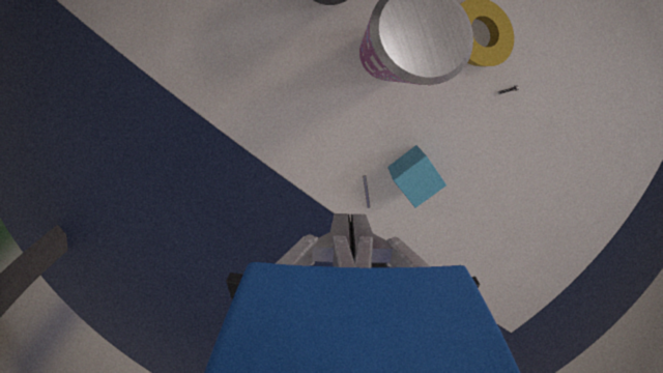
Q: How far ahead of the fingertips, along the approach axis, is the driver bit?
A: Around 5in forward.
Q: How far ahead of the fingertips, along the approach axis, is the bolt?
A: Around 4in forward.
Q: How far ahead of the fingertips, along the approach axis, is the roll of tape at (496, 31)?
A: Around 4in forward.
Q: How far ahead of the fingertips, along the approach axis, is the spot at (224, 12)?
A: Around 5in forward.
